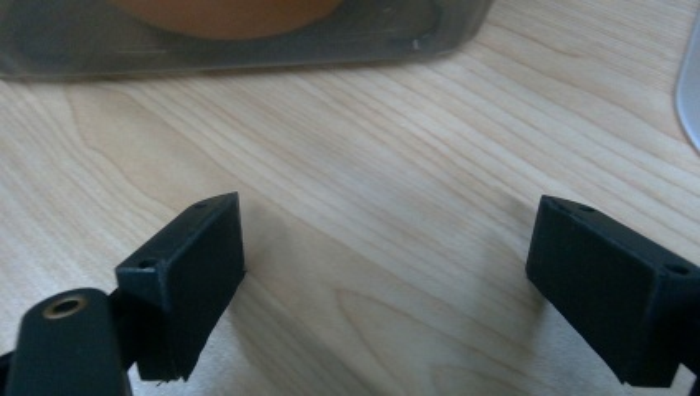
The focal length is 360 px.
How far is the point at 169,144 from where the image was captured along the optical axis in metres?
0.121

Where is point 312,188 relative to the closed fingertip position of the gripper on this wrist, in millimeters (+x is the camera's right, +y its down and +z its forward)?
(-20, -9, 1)

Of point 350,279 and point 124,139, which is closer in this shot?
point 350,279

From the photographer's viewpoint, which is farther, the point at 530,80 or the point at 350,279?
the point at 530,80

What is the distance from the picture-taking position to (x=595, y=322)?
69 millimetres

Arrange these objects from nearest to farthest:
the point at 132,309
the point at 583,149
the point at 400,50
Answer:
the point at 132,309
the point at 583,149
the point at 400,50

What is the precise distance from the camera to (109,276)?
100mm

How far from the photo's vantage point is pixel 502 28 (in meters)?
0.148

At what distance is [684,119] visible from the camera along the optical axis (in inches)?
4.81

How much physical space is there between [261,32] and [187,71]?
3.6 cm

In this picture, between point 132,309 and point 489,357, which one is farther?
point 489,357

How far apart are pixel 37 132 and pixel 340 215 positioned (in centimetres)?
11.1

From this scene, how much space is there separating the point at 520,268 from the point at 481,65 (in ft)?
0.263

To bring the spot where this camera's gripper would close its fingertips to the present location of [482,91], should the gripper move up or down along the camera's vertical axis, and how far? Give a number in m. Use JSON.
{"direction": "up", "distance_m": 0.046}

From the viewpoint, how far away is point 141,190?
4.45 inches

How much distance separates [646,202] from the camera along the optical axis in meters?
0.110

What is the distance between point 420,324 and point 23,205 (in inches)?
4.91

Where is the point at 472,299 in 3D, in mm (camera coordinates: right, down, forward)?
(33, 28, 97)

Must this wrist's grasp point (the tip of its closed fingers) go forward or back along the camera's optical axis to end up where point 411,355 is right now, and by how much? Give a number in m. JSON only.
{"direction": "back", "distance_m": 0.022}

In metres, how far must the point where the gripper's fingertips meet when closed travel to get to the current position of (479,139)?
0.045

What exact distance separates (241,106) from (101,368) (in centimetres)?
9.9

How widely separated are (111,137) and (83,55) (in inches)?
1.24

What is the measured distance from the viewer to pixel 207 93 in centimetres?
13.2

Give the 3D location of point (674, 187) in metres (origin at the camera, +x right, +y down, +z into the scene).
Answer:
(0.103, -0.003, 0.113)

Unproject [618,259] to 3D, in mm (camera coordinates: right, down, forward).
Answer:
(48, 11, 64)

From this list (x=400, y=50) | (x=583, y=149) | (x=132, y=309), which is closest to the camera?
(x=132, y=309)

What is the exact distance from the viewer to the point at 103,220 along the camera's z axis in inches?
4.26
